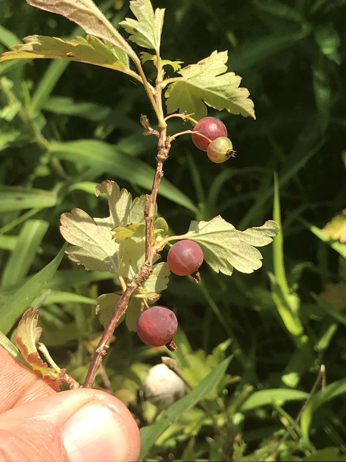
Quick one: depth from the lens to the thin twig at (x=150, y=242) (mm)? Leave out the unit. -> 168
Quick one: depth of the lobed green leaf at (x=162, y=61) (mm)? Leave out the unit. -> 179
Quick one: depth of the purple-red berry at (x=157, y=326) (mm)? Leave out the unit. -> 169
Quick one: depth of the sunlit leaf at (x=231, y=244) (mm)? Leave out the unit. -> 176
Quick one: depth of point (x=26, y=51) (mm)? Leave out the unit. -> 165
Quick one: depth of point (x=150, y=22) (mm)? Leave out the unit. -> 176
